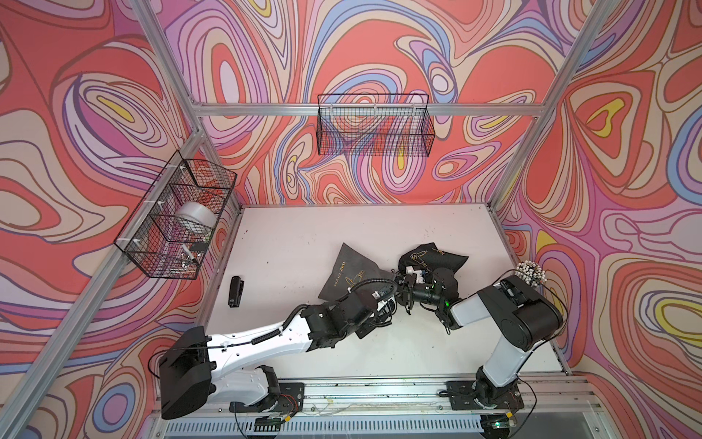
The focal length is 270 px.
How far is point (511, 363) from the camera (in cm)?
56.7
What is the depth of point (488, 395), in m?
0.66
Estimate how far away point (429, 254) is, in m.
0.98
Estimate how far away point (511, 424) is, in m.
0.70
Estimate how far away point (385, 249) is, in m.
1.07
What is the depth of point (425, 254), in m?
0.98
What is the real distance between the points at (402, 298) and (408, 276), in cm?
7.2
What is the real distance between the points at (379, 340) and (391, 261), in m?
0.30
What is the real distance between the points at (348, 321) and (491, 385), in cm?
38.8
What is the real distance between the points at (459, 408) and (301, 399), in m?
0.43
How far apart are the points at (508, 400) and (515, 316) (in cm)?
41.7
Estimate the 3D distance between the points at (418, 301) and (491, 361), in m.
0.24
